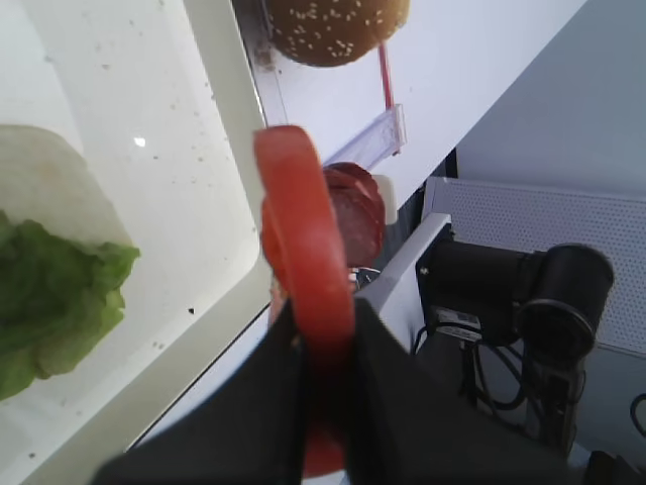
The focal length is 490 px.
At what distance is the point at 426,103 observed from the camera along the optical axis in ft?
1.614

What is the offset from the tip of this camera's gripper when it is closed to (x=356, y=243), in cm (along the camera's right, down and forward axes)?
(1.9, -1.3, 17.8)

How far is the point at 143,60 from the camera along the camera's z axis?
0.757ft

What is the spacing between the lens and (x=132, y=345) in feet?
0.816

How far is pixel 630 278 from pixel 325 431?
179.3 cm

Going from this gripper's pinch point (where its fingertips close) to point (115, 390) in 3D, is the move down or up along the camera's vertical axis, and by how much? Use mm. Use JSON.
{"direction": "down", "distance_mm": 57}

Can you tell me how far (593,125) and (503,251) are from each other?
1.466 m

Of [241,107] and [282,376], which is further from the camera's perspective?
[241,107]

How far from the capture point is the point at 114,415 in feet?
0.788

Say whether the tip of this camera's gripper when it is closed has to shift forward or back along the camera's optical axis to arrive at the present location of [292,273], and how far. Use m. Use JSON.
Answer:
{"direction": "back", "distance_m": 0.027}

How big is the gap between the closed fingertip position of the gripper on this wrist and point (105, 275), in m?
0.117

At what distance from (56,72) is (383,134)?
27.2 cm

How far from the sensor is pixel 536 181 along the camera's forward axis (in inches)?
73.35

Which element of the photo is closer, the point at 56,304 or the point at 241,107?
the point at 56,304

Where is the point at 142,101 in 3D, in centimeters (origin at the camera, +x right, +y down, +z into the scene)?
(-8.5, -5.5, 23.3)

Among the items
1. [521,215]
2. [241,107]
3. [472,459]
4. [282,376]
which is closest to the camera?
[472,459]

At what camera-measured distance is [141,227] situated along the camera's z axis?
24.3 centimetres

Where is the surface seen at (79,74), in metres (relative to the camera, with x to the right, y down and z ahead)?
(-0.102, -0.060, 0.207)

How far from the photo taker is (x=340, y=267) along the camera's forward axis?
3.77 inches

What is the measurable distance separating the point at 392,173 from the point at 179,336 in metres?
0.254

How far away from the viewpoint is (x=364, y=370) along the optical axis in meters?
0.083

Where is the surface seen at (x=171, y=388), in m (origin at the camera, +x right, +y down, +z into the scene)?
(-0.077, 0.085, 0.249)

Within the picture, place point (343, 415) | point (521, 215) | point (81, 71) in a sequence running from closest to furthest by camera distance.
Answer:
point (343, 415) → point (81, 71) → point (521, 215)

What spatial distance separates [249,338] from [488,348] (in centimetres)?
27.0

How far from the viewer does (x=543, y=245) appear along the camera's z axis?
1.741 metres

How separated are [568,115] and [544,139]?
0.378 ft
